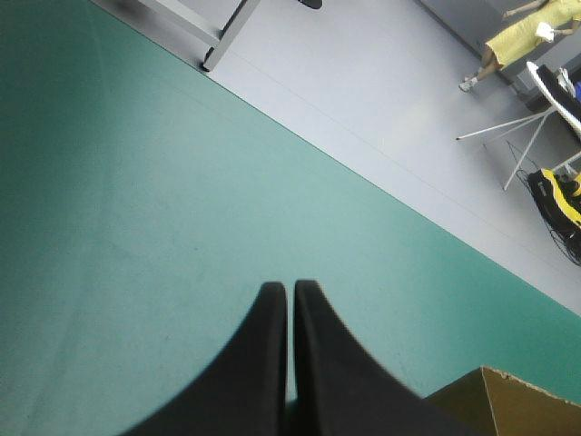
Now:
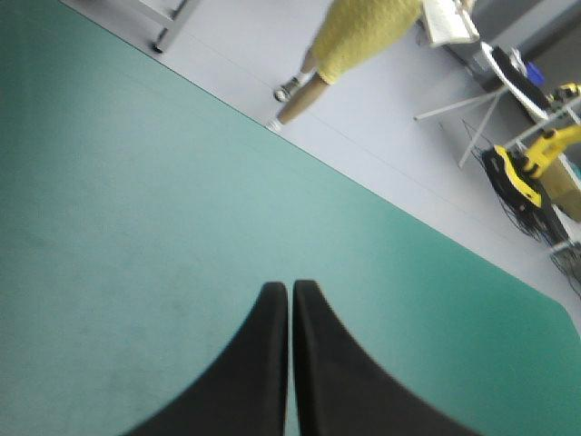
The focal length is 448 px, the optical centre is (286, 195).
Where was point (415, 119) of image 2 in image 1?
[457, 140]
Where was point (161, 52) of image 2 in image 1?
[207, 70]
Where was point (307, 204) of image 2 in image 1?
[355, 221]
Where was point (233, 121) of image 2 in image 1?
[284, 136]
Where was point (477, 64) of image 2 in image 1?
[522, 84]
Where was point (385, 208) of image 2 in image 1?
[433, 227]
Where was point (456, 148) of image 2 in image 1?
[500, 170]
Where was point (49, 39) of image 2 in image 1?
[118, 57]
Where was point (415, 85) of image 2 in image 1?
[457, 105]
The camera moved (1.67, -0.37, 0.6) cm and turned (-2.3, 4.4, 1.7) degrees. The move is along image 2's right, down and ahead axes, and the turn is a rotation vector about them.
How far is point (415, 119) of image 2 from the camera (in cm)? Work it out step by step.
Same point in image 1: (457, 140)
Lens distortion: small
Without the rotation = (457, 140) rotated by (2.3, -4.4, -1.7) degrees = (418, 119)
Disparity in x = 418 − 415 = 3 px, too small to triangulate
Estimated depth ≈ 361.1 cm
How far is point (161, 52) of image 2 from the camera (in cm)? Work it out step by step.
Same point in image 1: (207, 70)
Lens distortion: small
Without the rotation = (207, 70) rotated by (2.3, -4.4, -1.7) degrees = (166, 51)
Disparity in x = 166 − 161 = 5 px, too small to triangulate
Estimated depth ≈ 192.8 cm
